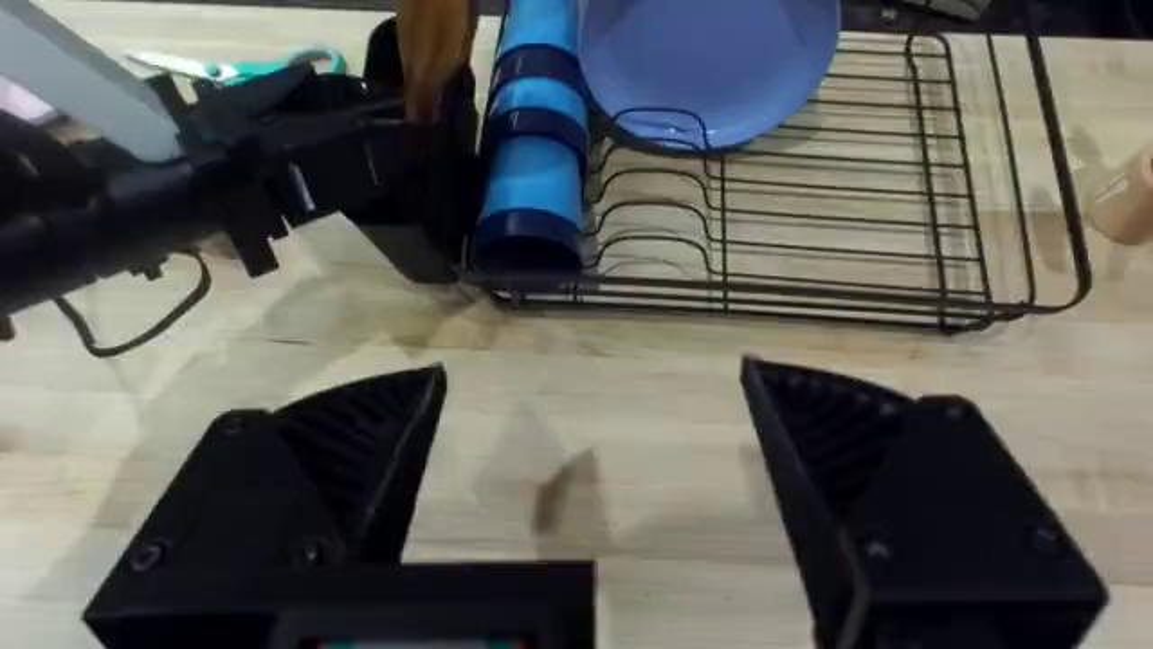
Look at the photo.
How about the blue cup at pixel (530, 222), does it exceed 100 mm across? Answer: no
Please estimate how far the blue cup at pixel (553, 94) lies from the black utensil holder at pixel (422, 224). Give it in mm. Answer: 142 mm
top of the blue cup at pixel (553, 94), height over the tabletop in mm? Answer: 93 mm
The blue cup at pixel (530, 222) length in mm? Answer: 94 mm
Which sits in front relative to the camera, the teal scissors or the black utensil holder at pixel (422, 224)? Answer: the black utensil holder
